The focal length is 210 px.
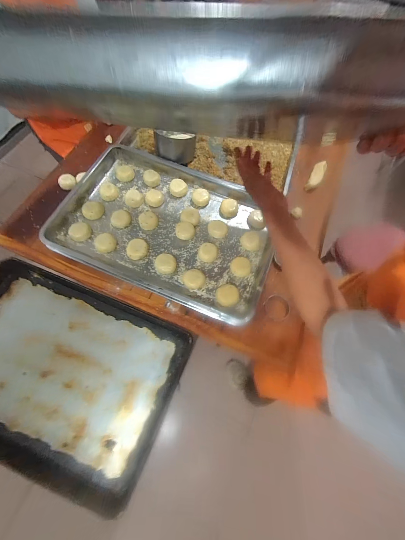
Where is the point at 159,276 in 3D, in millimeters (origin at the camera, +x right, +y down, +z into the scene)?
(-117, 19, 574)

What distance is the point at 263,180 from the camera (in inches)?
14.66

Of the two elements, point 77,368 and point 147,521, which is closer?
point 77,368

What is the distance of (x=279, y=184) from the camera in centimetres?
75.1

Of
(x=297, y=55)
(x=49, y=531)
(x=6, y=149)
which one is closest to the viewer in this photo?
(x=297, y=55)

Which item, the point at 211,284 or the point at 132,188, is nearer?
the point at 211,284

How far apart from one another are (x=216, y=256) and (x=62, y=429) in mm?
584

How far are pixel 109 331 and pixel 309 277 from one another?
0.539 metres

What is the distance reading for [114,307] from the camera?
62.4cm

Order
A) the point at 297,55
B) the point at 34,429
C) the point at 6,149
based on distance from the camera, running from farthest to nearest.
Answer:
1. the point at 6,149
2. the point at 34,429
3. the point at 297,55

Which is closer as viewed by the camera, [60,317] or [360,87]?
[360,87]

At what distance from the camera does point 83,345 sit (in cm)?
59.3

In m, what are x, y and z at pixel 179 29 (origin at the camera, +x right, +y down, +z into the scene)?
(-0.015, -0.153, 0.135)

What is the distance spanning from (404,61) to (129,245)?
1.842ft

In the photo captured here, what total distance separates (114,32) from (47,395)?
72.1 centimetres

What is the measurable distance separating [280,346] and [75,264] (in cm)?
60.7

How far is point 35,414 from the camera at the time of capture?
533mm

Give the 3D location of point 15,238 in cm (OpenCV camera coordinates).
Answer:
(-56.1, -9.3, 63.4)

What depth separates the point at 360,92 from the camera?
0.158 meters

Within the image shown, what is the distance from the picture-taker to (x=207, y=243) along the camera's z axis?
592 millimetres

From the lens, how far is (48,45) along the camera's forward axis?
15.1cm

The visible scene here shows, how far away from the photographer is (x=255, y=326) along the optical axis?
0.564 meters

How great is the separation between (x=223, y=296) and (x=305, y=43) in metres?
0.445
